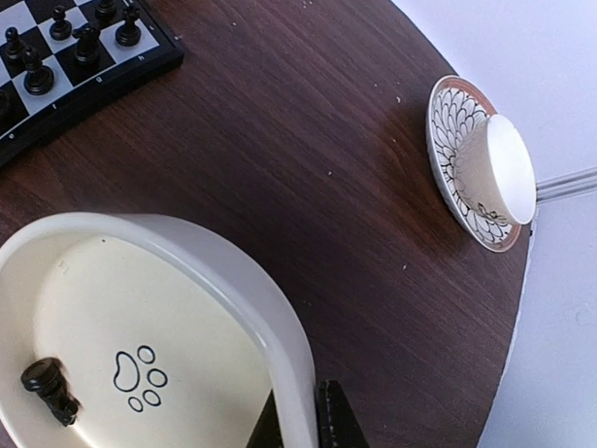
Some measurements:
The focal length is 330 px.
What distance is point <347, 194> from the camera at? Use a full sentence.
Looking through the camera, point <347, 194> is about 26.0 centimeters away.
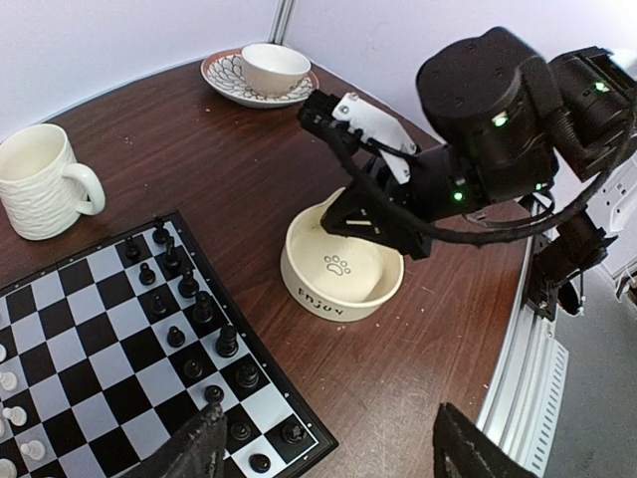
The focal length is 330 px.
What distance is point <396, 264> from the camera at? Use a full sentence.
Looking through the camera, point <396, 264> is about 35.2 centimeters away.
